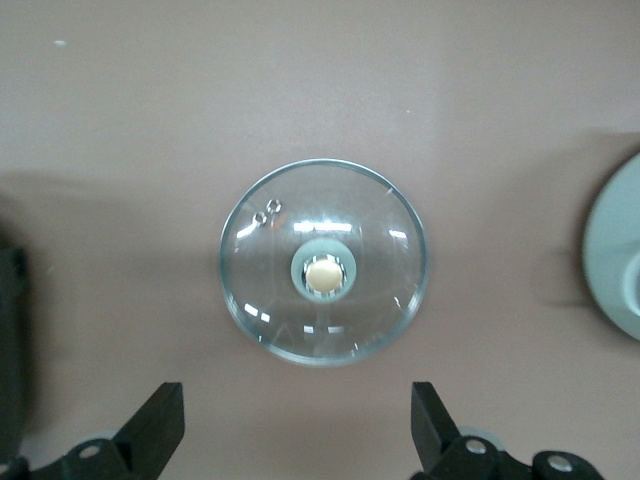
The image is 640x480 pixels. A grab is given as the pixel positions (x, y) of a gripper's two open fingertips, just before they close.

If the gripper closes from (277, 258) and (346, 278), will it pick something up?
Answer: No

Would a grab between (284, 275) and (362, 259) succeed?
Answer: Yes

